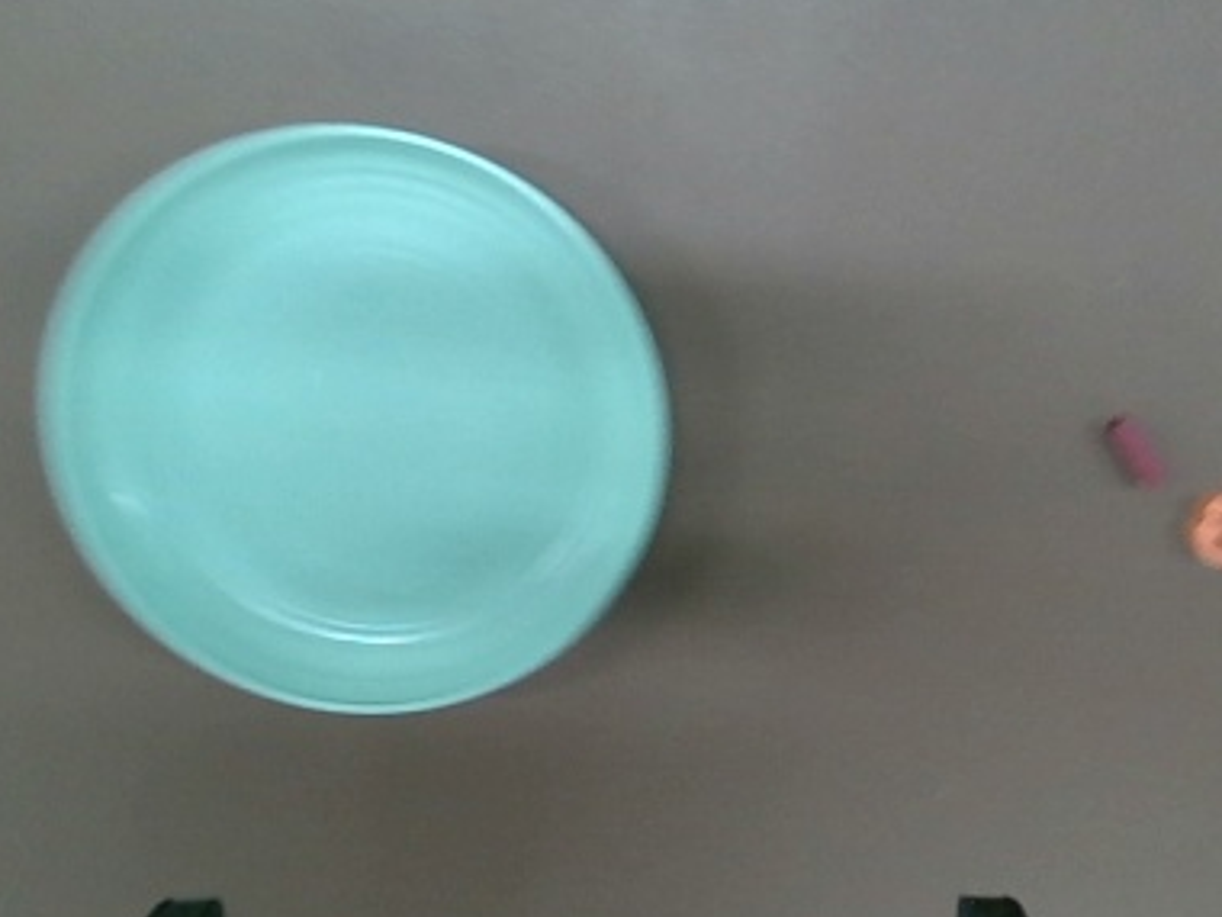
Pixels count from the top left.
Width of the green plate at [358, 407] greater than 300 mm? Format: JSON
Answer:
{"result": false}
